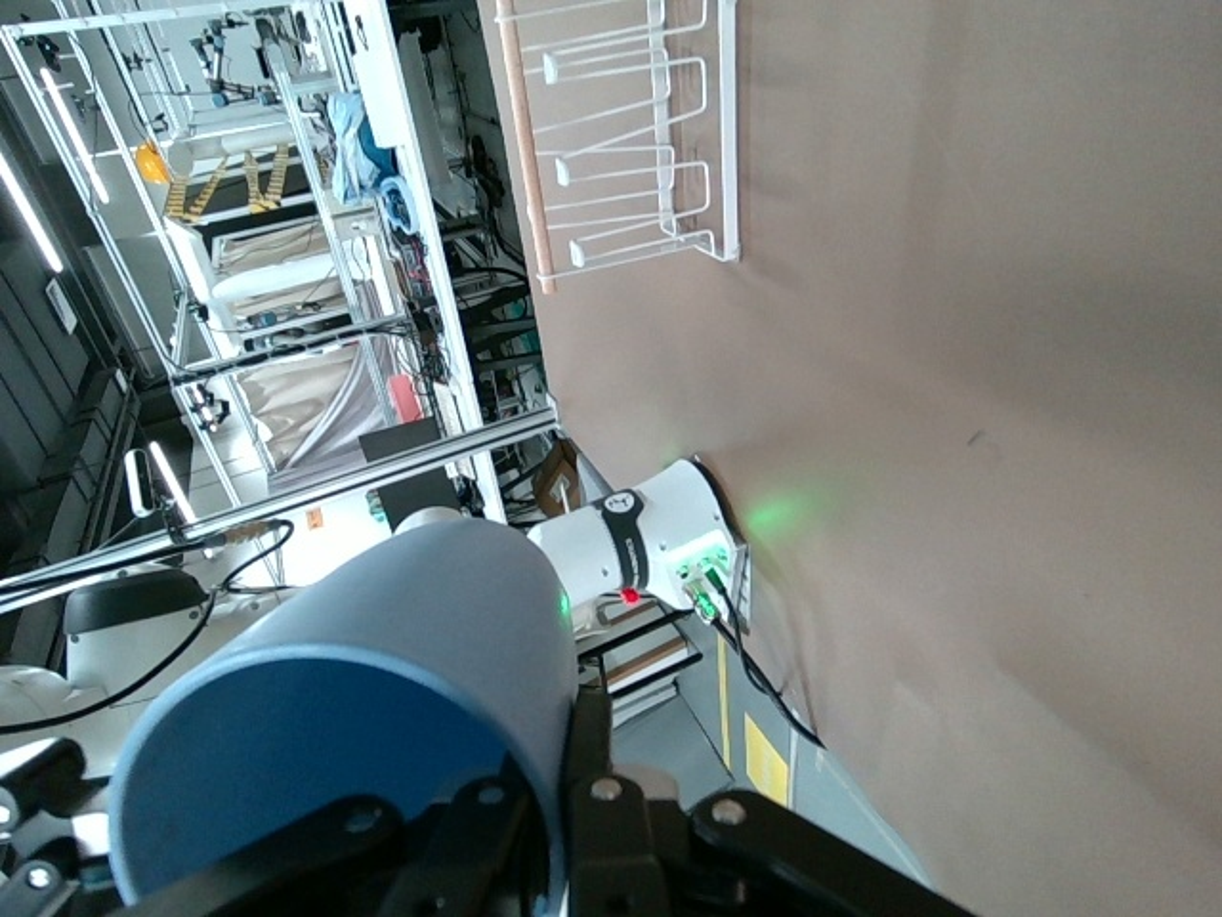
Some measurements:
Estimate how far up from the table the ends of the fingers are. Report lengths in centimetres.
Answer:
35.8 cm
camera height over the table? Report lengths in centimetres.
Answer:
37.7 cm
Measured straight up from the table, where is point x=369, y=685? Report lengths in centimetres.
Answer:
39.7 cm
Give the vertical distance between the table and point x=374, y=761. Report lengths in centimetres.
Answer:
40.1 cm
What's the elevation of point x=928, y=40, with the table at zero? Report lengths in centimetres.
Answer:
0.0 cm
